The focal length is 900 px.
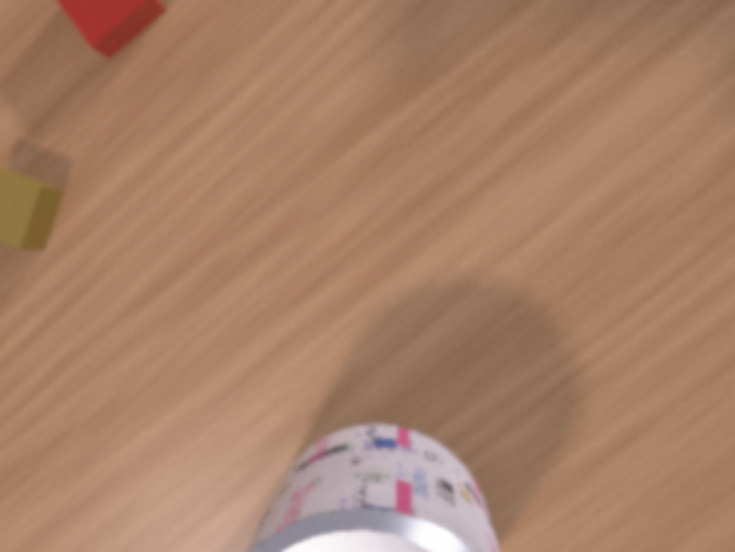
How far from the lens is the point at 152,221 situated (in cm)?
31.4

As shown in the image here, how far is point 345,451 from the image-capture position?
270 mm

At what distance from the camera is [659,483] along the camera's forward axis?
0.31 metres

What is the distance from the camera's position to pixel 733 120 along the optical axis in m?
0.31

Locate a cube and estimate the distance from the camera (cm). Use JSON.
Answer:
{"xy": [13, 209], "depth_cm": 29.2}

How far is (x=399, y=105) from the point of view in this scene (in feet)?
1.01

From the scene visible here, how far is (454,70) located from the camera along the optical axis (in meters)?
0.31
